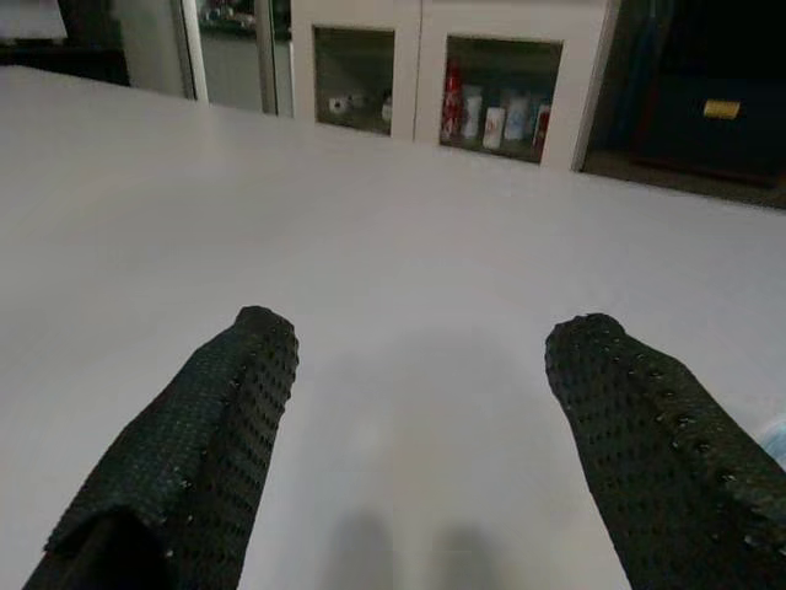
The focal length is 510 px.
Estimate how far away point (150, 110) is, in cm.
75.5
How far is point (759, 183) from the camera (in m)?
0.844
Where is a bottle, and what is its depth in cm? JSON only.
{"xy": [451, 107], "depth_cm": 109.1}
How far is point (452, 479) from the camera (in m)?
0.177
